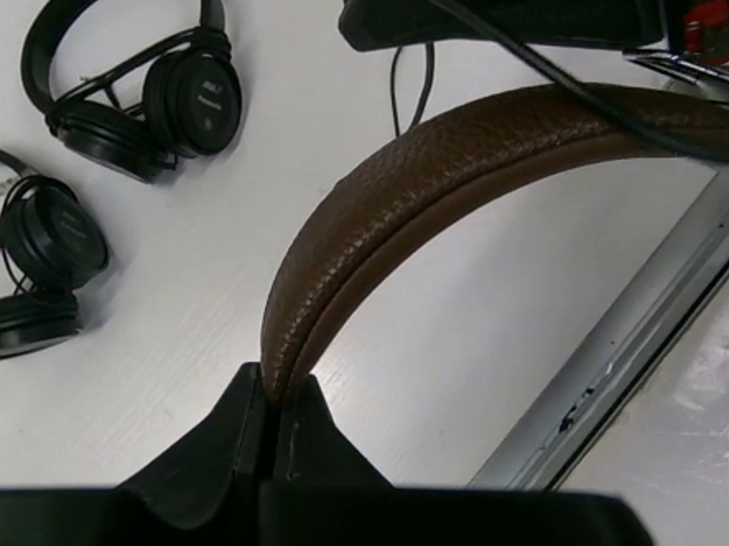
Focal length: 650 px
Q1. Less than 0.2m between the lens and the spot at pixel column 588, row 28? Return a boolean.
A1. True

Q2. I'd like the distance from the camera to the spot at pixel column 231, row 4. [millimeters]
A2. 466mm

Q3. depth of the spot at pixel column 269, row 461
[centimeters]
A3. 9.3cm

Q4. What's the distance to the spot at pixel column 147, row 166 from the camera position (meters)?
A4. 0.410m

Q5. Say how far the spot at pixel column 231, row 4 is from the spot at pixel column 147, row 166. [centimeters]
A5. 14.3cm

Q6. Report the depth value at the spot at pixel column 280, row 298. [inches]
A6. 4.7in

